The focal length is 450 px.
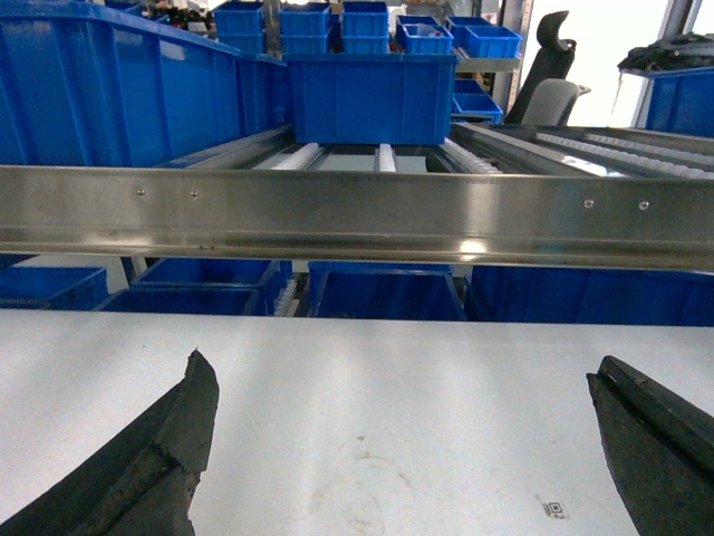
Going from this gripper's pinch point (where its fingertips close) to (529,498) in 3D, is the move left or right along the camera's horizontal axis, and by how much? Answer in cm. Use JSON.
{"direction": "right", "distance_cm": 11.9}

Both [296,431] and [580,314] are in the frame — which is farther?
[580,314]

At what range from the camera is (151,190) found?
1.531ft

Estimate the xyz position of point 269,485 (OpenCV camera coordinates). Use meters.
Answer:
(-0.077, 0.164, 0.356)

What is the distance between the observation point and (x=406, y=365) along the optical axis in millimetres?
487

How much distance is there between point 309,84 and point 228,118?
18.0cm

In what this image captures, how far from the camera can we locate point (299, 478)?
0.36m

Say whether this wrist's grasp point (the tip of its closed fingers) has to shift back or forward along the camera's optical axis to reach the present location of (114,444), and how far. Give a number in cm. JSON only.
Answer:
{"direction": "back", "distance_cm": 2.2}

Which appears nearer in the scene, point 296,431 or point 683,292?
point 296,431

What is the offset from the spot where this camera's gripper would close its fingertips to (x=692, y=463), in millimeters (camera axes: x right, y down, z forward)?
(44, 8, -28)

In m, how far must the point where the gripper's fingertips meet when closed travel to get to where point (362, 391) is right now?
0.36

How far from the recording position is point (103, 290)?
53.65 inches

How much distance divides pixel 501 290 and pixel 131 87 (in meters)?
0.69

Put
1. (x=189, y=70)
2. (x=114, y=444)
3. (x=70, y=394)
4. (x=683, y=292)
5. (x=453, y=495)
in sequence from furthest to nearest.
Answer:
(x=683, y=292)
(x=189, y=70)
(x=70, y=394)
(x=453, y=495)
(x=114, y=444)

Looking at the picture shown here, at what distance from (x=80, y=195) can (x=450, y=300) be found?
0.80m

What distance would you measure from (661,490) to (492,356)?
43.9cm

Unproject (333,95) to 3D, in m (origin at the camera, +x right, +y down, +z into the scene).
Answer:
(-0.065, -0.361, 0.883)

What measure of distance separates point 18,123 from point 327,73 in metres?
0.55

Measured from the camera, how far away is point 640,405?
0.276 feet

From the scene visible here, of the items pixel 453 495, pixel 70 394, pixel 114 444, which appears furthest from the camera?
pixel 70 394

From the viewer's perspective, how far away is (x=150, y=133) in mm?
537

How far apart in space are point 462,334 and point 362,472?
22.7 centimetres

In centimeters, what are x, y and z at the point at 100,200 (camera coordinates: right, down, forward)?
(-28.0, -8.3, 47.3)

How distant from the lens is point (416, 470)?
1.218 ft

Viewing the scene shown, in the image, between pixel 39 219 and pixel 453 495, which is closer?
pixel 453 495

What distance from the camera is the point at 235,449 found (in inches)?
15.19

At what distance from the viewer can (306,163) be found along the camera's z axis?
0.75m
